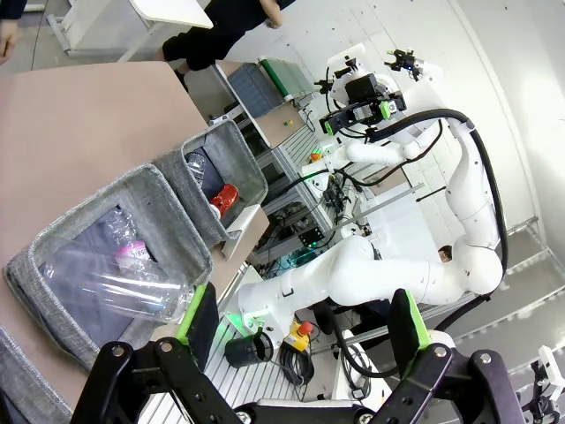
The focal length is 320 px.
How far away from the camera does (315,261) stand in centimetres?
83.6

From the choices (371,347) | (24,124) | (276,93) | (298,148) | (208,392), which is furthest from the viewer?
(371,347)

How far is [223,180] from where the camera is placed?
33.37 inches

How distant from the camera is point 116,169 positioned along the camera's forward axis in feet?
1.815

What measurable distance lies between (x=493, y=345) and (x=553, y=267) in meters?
1.074

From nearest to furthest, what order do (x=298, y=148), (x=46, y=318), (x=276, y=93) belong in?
1. (x=46, y=318)
2. (x=276, y=93)
3. (x=298, y=148)

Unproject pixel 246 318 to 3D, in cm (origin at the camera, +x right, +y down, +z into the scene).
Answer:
(-10.1, 28.9, 87.5)

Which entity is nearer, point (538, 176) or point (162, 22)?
point (162, 22)

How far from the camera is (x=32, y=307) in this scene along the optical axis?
306 millimetres

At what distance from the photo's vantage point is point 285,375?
3.041 ft

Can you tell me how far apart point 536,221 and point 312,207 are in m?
2.932

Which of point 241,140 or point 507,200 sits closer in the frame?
point 241,140

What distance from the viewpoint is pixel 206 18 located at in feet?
4.499

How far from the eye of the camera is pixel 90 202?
1.262ft

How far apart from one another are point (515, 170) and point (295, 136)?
2481 mm

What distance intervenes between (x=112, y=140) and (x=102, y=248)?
0.241 meters

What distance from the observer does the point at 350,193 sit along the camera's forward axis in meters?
2.363

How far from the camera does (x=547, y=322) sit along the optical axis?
6.434ft

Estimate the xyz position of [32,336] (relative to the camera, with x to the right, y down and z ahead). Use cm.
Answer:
(-32.3, 15.5, 30.1)

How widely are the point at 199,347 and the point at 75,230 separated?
1.367 feet

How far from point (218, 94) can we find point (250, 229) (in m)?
2.624

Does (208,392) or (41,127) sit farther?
(41,127)

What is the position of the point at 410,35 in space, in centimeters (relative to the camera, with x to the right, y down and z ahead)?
(122.2, -171.9, 253.7)
